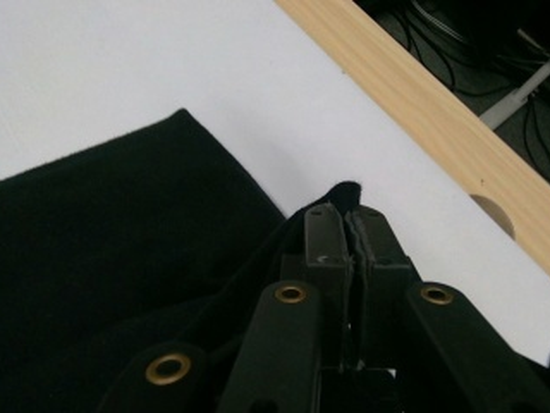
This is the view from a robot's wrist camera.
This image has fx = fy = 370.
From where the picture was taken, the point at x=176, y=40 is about 26cm away.
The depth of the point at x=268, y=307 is 7cm.
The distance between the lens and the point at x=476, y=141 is 30cm.
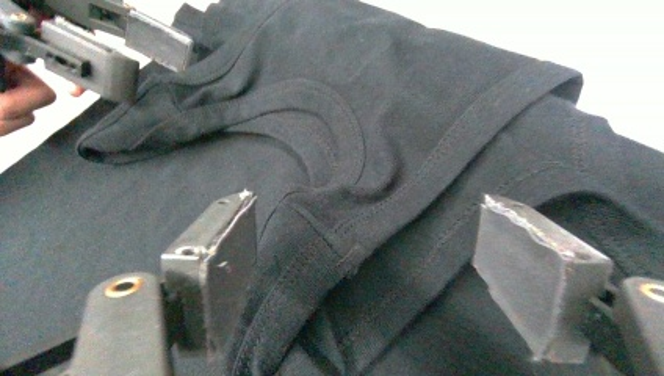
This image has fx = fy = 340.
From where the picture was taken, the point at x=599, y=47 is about 17cm away.
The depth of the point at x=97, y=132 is 22cm.
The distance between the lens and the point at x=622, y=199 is 11cm.
